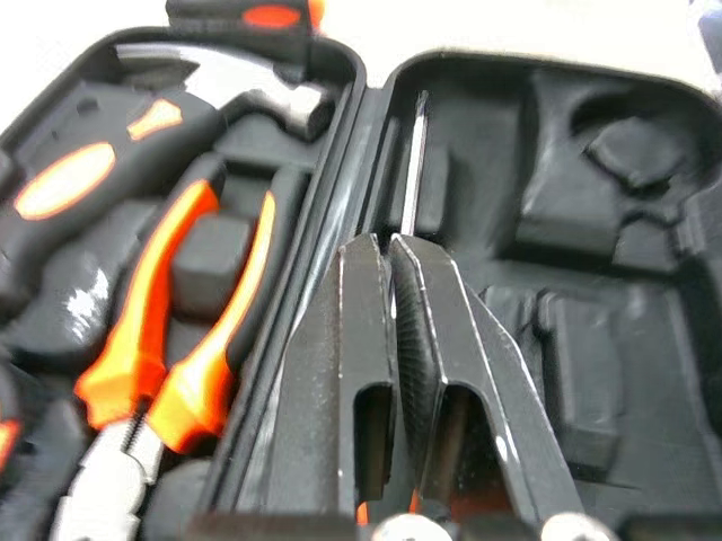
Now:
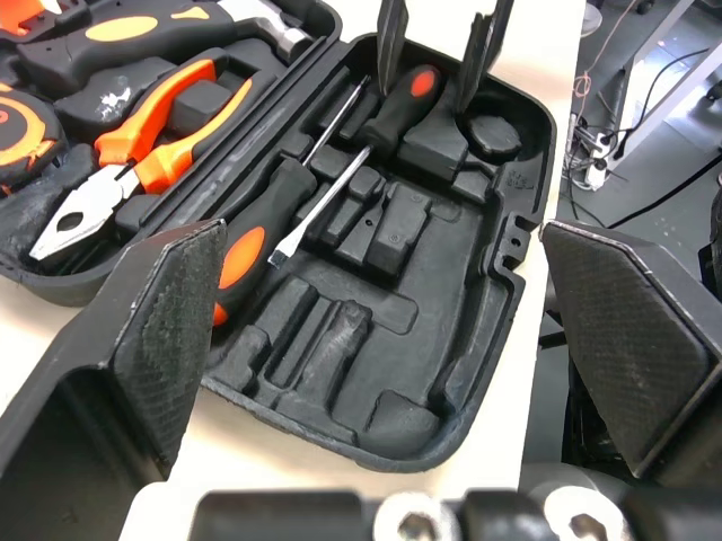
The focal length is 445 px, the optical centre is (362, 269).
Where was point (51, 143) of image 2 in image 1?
[10, 427]
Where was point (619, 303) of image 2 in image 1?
on the gripper
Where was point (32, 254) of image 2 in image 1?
out of view
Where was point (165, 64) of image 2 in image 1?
[141, 209]
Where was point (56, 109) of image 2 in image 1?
[7, 352]
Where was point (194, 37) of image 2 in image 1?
[170, 152]
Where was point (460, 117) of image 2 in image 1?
[580, 143]
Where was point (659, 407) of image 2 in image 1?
on the gripper
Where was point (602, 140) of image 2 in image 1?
hidden
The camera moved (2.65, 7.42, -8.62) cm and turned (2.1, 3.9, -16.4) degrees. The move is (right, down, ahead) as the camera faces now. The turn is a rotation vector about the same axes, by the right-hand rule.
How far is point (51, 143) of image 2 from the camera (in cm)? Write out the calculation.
Same point in image 1: (10, 427)
Lens distortion: small
Corrected for the turn = (10, 427) rotated by (-2.1, -3.9, 16.4) degrees = (-82, 337)
Disparity in y = 337 - 143 = 194 px
Pixels from centre = 337 - 269 = 68 px
Depth = (focal length * move down - pixels from centre * move ahead) / disparity = (445 * 7.42 - 68 * (-8.62)) / 194 = (3301.9 - (-586.16)) / 194 = 3888.06 / 194 = 20.0 cm
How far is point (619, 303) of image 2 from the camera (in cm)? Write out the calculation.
Same point in image 1: it moves with the camera, so can't triangulate
Depth ≈ 7.3 cm
